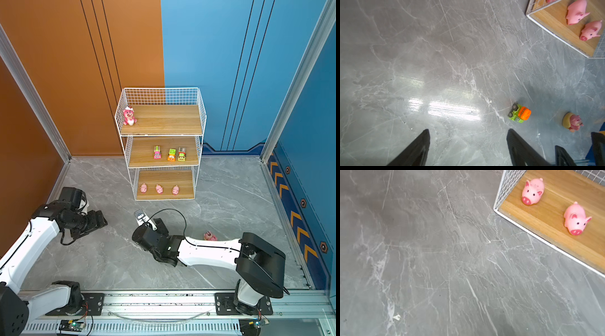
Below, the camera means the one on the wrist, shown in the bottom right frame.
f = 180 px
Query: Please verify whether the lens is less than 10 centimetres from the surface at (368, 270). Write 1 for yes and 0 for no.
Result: 0
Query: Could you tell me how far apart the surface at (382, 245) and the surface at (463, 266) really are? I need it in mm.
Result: approx 113 millimetres
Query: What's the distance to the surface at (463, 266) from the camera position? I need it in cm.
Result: The surface at (463, 266) sits about 25.5 centimetres away.
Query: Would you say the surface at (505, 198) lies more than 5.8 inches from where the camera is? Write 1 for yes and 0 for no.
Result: 1
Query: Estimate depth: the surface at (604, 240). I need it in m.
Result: 0.282 metres, roughly.
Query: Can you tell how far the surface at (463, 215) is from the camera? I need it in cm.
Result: Looks like 29.8 centimetres.
